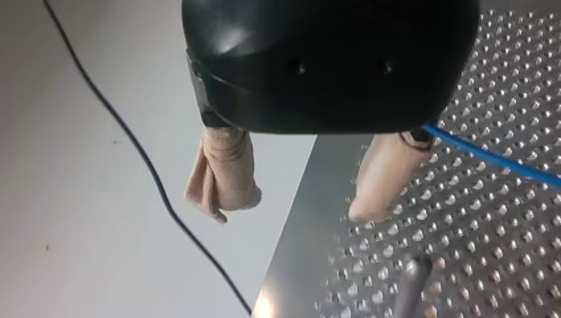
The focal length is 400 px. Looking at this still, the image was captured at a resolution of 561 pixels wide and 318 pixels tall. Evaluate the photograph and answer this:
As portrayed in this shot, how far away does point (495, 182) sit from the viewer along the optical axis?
349 millimetres

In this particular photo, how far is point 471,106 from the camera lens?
394 mm

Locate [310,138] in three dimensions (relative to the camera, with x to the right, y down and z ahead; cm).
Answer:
(2.6, -3.4, 41.1)

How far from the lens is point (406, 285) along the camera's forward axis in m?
0.185

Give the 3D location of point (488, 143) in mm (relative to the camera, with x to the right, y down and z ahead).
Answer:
(187, -25, 370)

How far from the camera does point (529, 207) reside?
0.332 m

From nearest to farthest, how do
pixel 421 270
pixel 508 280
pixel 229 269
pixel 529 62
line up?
1. pixel 421 270
2. pixel 508 280
3. pixel 229 269
4. pixel 529 62

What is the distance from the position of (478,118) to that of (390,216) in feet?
0.440

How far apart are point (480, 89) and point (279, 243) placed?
253 millimetres

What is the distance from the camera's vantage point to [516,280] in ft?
1.001

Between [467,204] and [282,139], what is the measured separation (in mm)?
185

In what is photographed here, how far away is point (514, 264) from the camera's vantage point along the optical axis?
0.311 metres

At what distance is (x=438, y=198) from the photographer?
35.1 cm

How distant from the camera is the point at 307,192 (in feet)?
1.237

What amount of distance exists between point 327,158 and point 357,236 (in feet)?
0.283

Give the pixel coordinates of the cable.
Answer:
[494,158]

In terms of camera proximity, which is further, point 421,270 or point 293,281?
point 293,281

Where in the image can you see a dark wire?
[148, 162]

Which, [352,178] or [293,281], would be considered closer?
[293,281]
